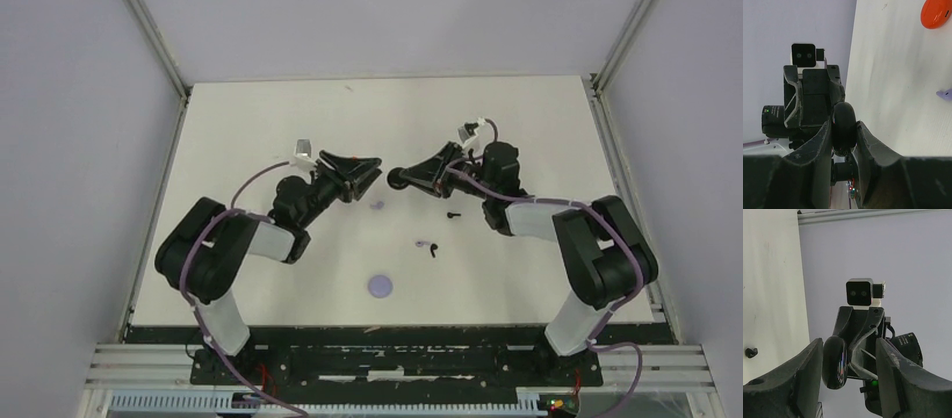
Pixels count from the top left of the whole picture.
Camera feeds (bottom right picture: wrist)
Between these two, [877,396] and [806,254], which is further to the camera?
[806,254]

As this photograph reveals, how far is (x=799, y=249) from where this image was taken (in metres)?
0.706

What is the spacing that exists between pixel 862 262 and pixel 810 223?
0.254 meters

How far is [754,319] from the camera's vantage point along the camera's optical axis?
35.3 centimetres

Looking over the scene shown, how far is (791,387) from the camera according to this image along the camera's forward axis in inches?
2.63

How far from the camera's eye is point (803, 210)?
0.744 m

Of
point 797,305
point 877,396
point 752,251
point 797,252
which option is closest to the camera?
point 877,396

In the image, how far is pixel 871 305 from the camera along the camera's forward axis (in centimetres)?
32.3

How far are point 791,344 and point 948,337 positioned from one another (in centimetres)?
59.9

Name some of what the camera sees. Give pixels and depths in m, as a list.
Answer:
- black earbud (750, 352): 0.314 m
- black case (835, 362): 0.166 m

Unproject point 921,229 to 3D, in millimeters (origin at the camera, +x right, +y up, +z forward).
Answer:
(290, 327, 761)

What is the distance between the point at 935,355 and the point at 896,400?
2.538ft

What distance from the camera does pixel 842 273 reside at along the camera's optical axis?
2.552ft

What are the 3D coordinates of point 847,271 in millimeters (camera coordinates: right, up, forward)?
(0, 165, 777)

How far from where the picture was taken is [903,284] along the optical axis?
76.9 centimetres

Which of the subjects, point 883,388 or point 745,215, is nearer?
point 883,388

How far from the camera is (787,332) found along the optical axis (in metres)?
0.506

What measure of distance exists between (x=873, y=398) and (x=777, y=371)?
0.296 meters
